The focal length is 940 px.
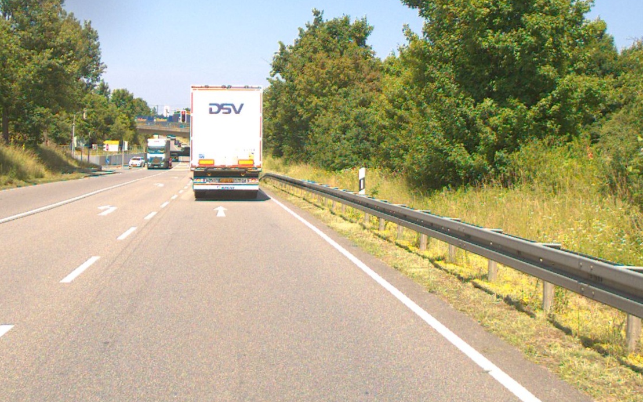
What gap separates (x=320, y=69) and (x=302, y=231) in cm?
5018

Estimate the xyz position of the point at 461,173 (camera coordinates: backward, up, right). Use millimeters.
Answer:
(-26333, 744, 3864)

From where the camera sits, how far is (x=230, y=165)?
32694mm

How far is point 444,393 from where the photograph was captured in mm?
6417

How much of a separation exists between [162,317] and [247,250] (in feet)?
21.1

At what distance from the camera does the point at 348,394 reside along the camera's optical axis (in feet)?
20.4

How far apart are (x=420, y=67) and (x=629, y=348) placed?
76.4 feet

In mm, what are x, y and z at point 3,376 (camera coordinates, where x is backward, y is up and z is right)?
(-6366, -1155, -2196)

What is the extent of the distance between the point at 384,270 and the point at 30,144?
6397 cm

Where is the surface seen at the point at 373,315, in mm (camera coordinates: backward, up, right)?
(-9282, -1067, 505)

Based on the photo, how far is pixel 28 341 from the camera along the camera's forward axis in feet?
25.1

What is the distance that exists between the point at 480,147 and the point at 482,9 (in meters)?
3.70

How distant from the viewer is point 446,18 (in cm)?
2769

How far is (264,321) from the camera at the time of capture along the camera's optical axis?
29.0ft

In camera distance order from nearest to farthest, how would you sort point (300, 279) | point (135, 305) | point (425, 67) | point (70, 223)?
point (135, 305) → point (300, 279) → point (70, 223) → point (425, 67)

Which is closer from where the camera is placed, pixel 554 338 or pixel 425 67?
pixel 554 338

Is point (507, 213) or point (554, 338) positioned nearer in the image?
point (554, 338)

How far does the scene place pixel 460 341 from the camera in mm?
8065

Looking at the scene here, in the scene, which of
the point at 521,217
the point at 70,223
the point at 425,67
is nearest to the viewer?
the point at 521,217

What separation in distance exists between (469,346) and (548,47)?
18.2m

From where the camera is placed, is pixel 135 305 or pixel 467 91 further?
pixel 467 91

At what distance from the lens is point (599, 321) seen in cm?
979

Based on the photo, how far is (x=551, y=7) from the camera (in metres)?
25.5
